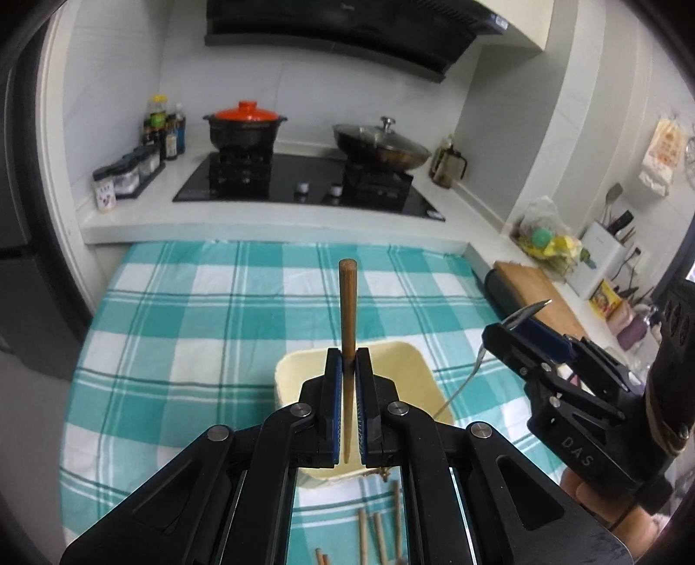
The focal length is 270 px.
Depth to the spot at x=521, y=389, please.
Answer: I'd say 41.6 cm.
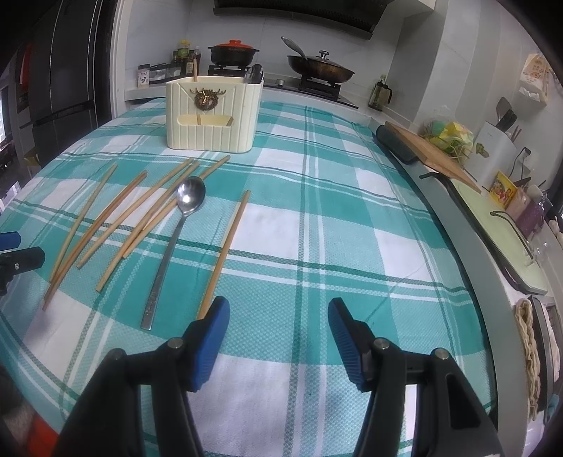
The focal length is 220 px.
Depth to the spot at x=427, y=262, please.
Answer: I'd say 24.1 cm.
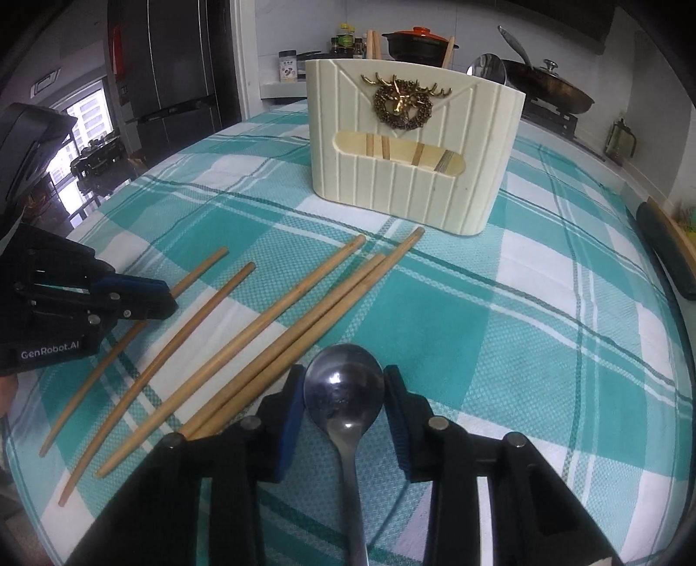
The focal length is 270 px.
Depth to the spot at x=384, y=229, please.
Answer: I'd say 19.7 cm.
